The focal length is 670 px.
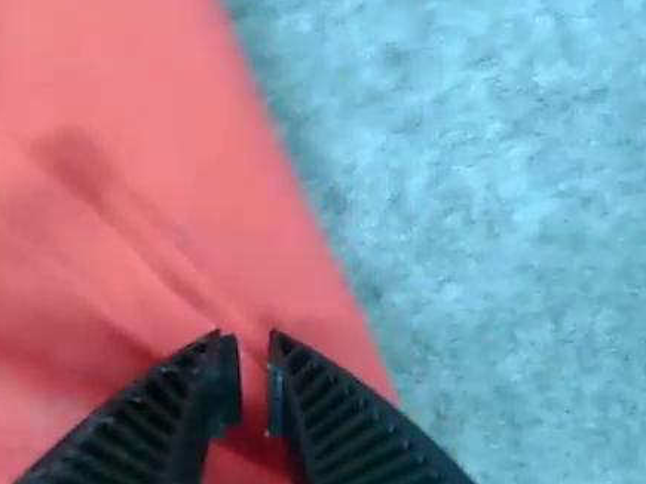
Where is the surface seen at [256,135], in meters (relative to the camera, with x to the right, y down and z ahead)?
(-0.013, -0.021, 0.132)

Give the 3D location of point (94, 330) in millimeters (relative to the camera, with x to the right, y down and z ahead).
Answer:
(-47, 18, 136)

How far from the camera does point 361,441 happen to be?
0.328 feet

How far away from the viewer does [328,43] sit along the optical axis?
0.434ft

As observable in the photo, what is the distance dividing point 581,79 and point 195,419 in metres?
0.101

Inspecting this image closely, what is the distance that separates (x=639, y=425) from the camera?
0.177 metres

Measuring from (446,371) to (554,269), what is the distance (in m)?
0.035

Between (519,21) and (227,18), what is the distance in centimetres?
5.6

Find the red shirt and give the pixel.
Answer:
[9, 213]

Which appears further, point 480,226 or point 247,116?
point 480,226

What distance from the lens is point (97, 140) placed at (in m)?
0.127

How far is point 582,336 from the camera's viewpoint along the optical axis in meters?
0.165

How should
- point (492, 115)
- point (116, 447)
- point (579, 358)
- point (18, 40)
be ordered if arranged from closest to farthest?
point (116, 447) < point (18, 40) < point (492, 115) < point (579, 358)

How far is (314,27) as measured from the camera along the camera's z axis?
0.429 ft

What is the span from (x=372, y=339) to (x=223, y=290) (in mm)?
36

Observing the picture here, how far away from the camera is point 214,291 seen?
13.8 centimetres

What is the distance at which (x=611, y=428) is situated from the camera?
17.6 centimetres
